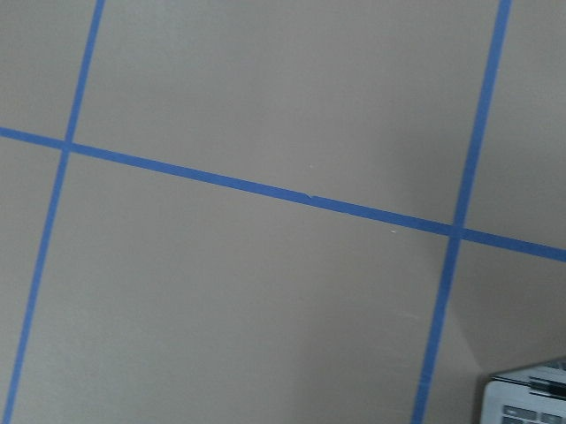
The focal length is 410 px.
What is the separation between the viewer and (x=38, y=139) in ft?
1.47

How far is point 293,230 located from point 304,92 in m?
0.13

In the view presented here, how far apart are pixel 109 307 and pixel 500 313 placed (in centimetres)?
37.3

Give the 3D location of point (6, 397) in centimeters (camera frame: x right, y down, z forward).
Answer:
(-29.8, 19.9, 43.9)

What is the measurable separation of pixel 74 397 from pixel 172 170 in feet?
0.84

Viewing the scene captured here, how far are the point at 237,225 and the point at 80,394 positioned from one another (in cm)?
24.2

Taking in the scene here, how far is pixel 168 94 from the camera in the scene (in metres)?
0.42

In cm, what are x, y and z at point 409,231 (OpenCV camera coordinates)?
(11.3, 1.6, 37.0)

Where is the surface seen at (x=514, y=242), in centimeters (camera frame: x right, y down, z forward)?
(19.9, 2.5, 35.3)

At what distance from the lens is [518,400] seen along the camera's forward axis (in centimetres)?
34.0

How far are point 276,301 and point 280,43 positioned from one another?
9.86 inches

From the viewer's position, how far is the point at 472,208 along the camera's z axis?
0.36 meters

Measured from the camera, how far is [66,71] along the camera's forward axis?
1.462ft

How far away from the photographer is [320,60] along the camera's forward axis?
0.39 metres

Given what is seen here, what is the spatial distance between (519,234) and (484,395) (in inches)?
5.51

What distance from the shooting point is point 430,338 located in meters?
0.36

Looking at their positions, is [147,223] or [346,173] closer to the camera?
[346,173]

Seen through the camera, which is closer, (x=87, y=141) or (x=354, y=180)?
(x=354, y=180)

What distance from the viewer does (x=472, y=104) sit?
0.36 m

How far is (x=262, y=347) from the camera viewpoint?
39.0 centimetres

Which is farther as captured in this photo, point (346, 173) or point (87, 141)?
point (87, 141)
